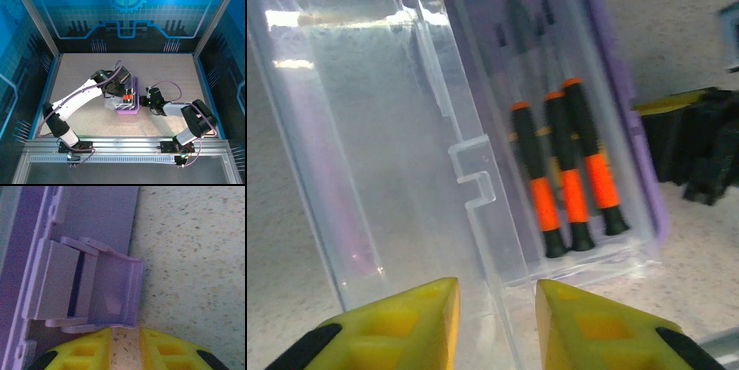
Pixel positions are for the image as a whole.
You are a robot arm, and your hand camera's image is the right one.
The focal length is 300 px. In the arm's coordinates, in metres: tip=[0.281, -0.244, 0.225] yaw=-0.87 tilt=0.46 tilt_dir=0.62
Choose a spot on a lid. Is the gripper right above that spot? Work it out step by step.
Lid: at (377, 154)
Spot straight below the gripper: (490, 215)
Offset right in the image ≈ -0.112 m
Offset up in the image ≈ 0.060 m
Image right, in the arm's axes = (cos(yaw), sin(yaw)) = (cos(-0.87), sin(-0.87)) = (0.645, -0.764)
Image up, in the arm's axes = (-sin(yaw), cos(yaw)) = (0.764, 0.645)
Move = offset right · image right + offset up · image up = -0.112 · (0.645, -0.764) + 0.060 · (0.764, 0.645) = (-0.026, 0.124) m
Target = tip + move = (0.281, -0.244) + (-0.026, 0.124) = (0.255, -0.120) m
Length of the move = √((-0.026)² + 0.124²) = 0.127 m
Lined up (within 0.02 m)? 0.127 ≥ 0.02, so no
